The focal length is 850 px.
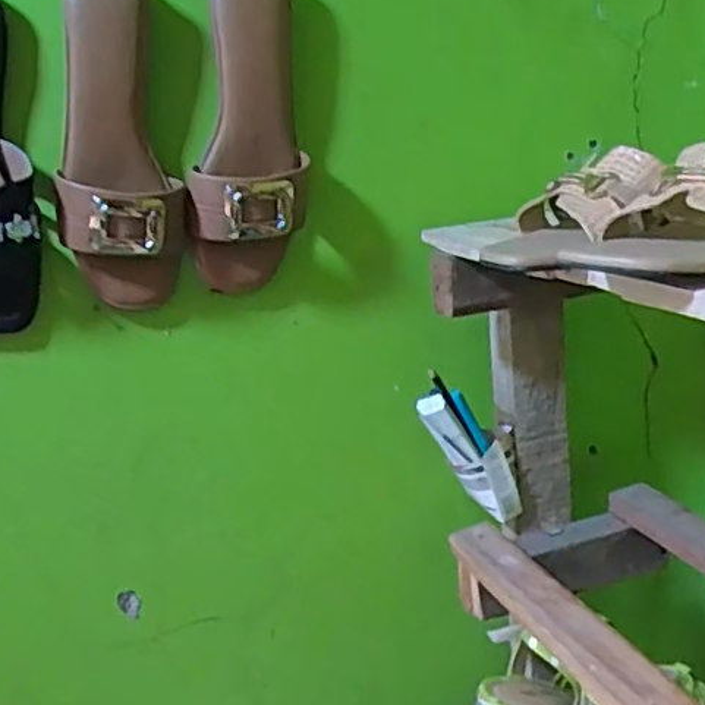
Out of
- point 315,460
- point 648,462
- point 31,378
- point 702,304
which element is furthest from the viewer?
point 648,462

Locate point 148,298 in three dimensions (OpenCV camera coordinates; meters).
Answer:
(-0.173, -0.046, 0.715)

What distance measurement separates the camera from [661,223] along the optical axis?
50.8 cm

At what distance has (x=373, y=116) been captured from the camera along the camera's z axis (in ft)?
2.421

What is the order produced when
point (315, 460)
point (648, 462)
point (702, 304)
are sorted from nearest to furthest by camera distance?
point (702, 304) → point (315, 460) → point (648, 462)

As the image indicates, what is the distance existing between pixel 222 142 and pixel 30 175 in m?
0.153

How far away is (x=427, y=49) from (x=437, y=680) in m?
0.642

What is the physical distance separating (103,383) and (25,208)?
0.176m

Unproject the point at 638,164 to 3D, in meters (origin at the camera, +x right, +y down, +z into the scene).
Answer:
(0.173, -0.113, 0.519)

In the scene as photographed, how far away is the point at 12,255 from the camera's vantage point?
0.659m

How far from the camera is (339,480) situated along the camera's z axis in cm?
80.8

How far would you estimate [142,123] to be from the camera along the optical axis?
664 mm

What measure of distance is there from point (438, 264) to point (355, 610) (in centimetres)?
36.2

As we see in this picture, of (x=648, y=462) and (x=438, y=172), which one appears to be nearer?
(x=438, y=172)

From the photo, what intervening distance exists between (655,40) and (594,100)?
0.275 feet

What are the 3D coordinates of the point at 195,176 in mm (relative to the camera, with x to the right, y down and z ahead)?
(-124, -139, 671)

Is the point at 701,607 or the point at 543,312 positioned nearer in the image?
the point at 543,312

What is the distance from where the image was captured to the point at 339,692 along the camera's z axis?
0.840 meters

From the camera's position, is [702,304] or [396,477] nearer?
[702,304]

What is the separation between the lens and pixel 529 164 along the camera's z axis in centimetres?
78.5

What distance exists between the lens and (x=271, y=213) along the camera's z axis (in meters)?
0.693

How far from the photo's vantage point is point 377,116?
2.422 ft

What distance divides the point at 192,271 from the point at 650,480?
0.528m
